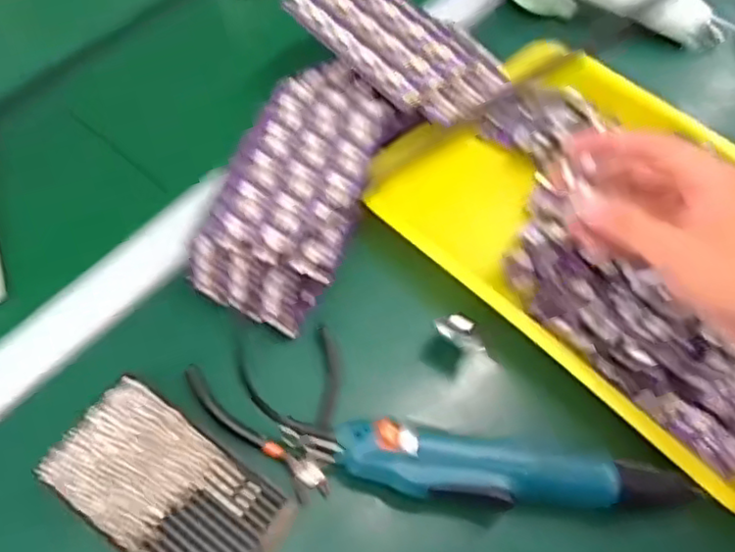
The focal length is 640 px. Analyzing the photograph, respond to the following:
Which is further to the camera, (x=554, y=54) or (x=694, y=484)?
(x=554, y=54)

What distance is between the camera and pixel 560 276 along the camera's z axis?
1.636 feet

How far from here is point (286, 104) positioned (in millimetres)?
473

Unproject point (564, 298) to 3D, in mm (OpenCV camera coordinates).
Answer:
(131, 17, 486)

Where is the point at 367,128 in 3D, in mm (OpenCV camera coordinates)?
(-5, -103, 471)

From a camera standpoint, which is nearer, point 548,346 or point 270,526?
point 270,526

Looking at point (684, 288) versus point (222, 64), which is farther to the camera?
point (222, 64)

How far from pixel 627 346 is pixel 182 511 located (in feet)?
0.991

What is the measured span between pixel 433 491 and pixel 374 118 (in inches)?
10.29

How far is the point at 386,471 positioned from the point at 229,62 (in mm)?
428

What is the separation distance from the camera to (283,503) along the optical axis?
1.246ft

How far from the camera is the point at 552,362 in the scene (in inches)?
17.80

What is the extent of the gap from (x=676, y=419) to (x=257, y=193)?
0.300 meters

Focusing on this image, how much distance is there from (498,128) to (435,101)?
6.7 cm

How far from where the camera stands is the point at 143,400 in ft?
1.270

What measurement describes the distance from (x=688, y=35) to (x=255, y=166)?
0.425 metres

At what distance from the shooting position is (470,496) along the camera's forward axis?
394 mm

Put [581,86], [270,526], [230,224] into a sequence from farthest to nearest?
[581,86] → [230,224] → [270,526]

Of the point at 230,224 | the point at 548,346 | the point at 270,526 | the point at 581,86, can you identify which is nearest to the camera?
the point at 270,526

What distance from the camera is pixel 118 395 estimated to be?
1.264 ft

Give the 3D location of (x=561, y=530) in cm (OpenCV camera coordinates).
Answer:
(12.6, 17.5, 46.8)

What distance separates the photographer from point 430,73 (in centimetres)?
51.5

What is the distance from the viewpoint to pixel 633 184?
45.3 centimetres
